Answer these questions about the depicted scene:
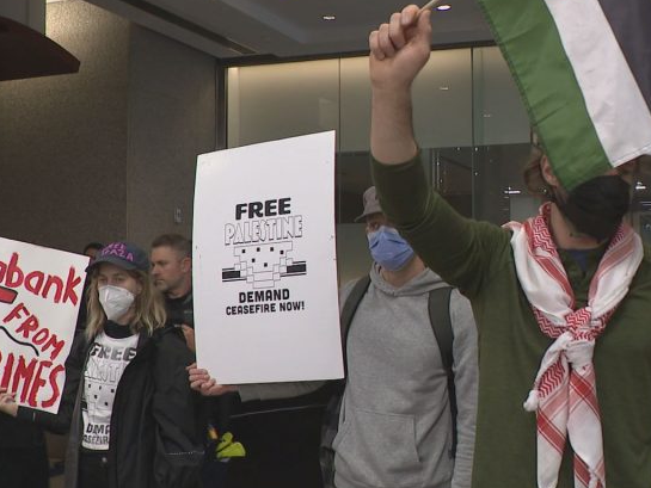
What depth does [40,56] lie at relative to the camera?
790 centimetres

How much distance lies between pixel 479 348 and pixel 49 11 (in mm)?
9075

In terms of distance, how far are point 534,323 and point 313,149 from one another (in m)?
1.24

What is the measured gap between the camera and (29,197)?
1029 cm

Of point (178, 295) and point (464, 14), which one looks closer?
point (178, 295)

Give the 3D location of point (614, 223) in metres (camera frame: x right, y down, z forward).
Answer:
(0.57, -0.04, 2.12)

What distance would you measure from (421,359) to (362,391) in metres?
0.21

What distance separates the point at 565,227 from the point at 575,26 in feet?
1.34

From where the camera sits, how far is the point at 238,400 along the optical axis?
13.4 ft

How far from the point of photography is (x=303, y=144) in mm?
3219

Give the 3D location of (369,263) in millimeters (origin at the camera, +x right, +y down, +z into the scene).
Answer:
(457, 198, 11127)

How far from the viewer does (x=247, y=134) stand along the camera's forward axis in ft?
38.4

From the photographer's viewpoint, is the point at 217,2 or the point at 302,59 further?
the point at 302,59

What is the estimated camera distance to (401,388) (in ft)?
9.90

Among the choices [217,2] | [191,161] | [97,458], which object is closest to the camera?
[97,458]

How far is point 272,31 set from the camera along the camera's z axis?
10.3 m

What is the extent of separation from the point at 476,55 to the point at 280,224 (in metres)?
8.13

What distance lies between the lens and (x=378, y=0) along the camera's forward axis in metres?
9.52

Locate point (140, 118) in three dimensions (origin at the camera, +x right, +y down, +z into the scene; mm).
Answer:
(-1786, -1210, 10282)

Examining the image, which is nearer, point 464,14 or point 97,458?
point 97,458

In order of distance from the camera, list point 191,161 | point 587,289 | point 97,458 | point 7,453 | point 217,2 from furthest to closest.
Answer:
point 191,161 → point 217,2 → point 7,453 → point 97,458 → point 587,289

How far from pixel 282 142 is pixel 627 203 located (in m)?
1.40

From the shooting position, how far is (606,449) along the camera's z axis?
2.08m
